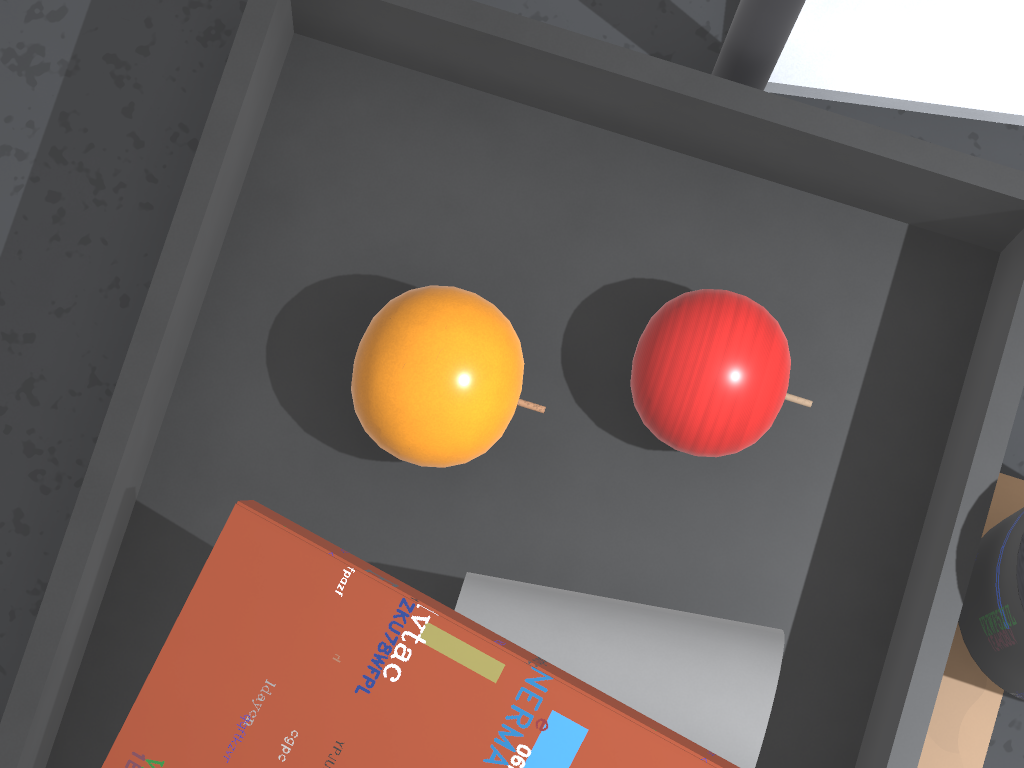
From the viewpoint of this photo, the spot at pixel (431,582) is 103.6 cm away.
The spot at pixel (304,542) lies at roughly 94.3 cm from the camera.
From where the picture was taken, the spot at pixel (657,314) is about 101.7 cm away.
The photo places the spot at pixel (578,614) at a depth of 96.5 cm.
